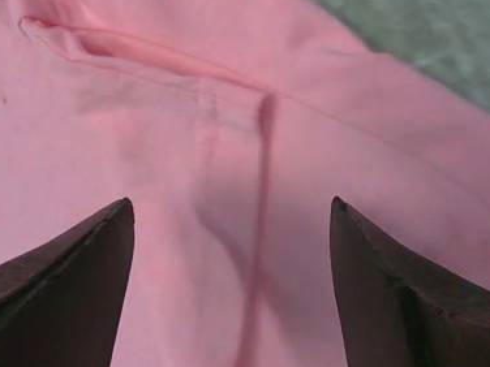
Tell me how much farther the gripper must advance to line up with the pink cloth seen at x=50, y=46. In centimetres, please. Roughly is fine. 5 centimeters
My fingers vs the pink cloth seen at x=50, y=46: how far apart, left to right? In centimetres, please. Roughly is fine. left by 6 centimeters
